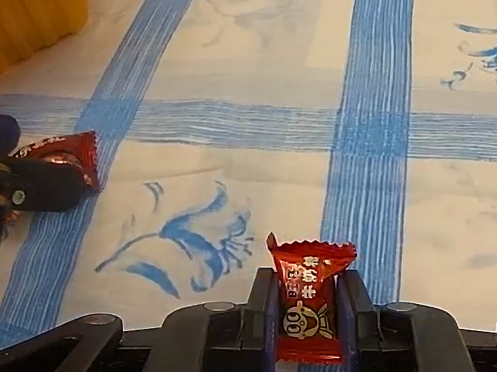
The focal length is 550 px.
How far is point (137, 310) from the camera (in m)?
0.176
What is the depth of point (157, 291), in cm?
18.0
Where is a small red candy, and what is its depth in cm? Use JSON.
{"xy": [309, 297], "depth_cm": 13.5}
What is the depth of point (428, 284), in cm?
17.3
